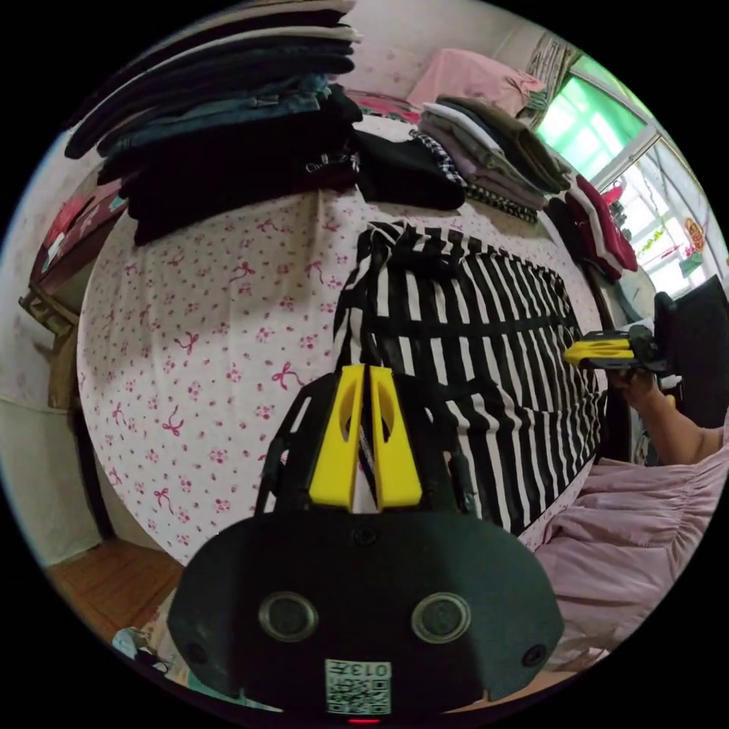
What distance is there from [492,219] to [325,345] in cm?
54.7

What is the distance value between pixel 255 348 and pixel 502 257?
488mm

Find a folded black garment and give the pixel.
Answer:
(406, 171)

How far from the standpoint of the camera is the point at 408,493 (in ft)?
0.203

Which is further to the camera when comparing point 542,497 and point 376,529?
point 542,497

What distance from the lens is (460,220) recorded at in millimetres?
375

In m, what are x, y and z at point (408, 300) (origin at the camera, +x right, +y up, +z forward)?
(0.056, 0.099, 0.285)

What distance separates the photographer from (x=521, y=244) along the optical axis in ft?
1.384

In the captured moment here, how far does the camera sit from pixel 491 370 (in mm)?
286

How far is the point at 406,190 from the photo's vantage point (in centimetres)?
31.6

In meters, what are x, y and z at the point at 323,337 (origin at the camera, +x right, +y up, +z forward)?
(-0.053, 0.041, 0.254)

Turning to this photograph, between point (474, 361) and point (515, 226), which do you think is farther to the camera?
point (515, 226)

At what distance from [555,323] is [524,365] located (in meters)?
0.192

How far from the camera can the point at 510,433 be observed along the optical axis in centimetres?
26.8

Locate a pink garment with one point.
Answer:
(630, 524)

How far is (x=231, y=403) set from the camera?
8.43 inches

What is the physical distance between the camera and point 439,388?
25.3 centimetres

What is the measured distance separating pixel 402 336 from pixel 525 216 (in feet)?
2.195

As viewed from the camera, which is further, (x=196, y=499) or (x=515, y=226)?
(x=515, y=226)
